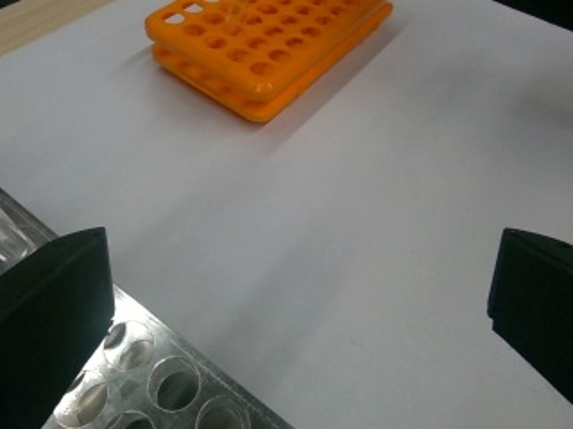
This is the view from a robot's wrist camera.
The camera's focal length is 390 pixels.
Question: Would you say the metal rack near (154, 374) sits under 22 cm away from the camera? Format: JSON
Answer: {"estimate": true}

Question: Roughly how far is the surface at (405, 274) from the metal rack near (154, 374) in the actual scene (centimetres)? Roughly is fine. Format: JSON
Answer: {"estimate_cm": 18}

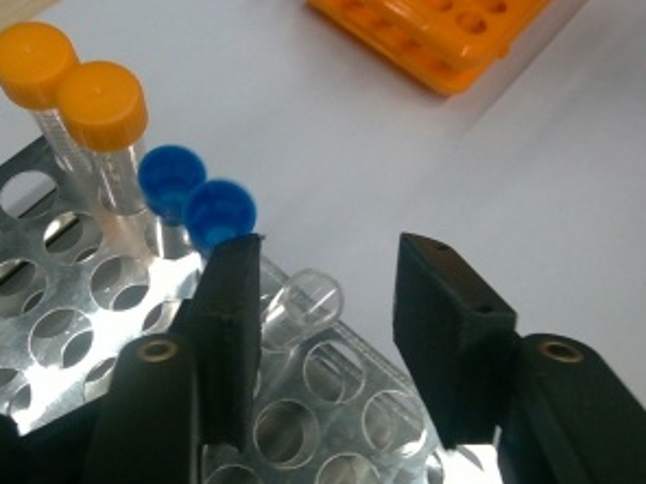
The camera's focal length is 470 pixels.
Question: Would you say the surface at (459, 9) sits under 10 cm away from the camera? Format: JSON
Answer: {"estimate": false}

Question: Roughly how far is the surface at (481, 240) from the surface at (302, 186) in the actual scene (centimetres)? Roughly is fine. Format: JSON
Answer: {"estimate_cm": 10}

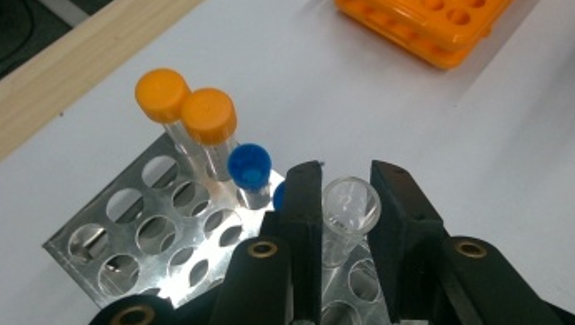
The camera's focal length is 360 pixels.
Question: Would you say the metal rack near (129, 235) sits under 10 cm away from the camera? Format: JSON
Answer: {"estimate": false}

Question: Roughly how far is the blue-capped tube near (250, 165) from the metal rack near (129, 235) in the actual scene (centimetres)? Roughly is fine. Format: JSON
Answer: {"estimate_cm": 8}

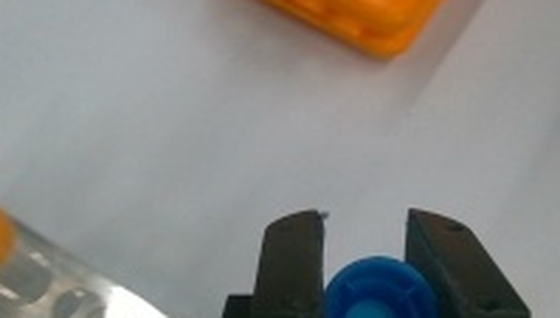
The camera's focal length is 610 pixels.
Question: Would you say the surface at (552, 139) sits under 49 cm away from the camera? Format: JSON
Answer: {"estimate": true}

Question: Roughly how far is the surface at (552, 139) from the surface at (7, 285) in the actual scene (centimetres)? Roughly is fine. Format: JSON
Answer: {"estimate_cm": 26}

